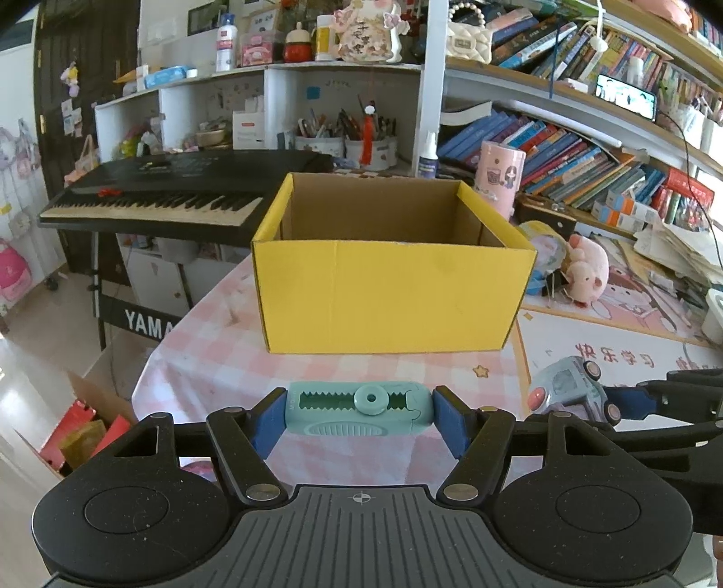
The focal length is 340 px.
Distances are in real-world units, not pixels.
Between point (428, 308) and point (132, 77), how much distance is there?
1260 mm

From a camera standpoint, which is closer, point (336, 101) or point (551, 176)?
point (551, 176)

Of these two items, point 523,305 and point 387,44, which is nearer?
point 523,305

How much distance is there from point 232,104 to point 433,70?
0.746 meters

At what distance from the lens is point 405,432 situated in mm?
134

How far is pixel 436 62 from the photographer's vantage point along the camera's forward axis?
53.0 centimetres

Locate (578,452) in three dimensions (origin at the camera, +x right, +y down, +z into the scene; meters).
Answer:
(0.059, 0.039, 0.074)

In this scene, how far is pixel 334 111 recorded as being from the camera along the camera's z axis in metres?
0.889

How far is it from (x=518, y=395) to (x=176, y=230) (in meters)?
0.608

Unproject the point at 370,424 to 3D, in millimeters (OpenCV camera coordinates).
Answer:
(3, 46, 133)

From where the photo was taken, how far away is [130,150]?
89.2 cm

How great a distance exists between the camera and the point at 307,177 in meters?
0.407

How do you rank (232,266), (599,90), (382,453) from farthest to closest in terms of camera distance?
(232,266) → (599,90) → (382,453)

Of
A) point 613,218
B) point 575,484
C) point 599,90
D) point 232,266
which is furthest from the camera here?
point 232,266

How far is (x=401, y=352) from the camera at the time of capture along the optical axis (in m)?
0.317

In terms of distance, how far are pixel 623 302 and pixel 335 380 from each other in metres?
0.476

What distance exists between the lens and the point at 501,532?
46 millimetres

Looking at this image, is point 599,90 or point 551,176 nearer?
point 599,90

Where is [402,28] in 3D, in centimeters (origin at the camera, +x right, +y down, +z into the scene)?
(8.1, -59.3, 52.0)

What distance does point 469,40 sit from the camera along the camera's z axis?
495 millimetres

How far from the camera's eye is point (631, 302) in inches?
17.09

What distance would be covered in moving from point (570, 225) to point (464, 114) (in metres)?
0.327

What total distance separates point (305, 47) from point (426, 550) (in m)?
0.880
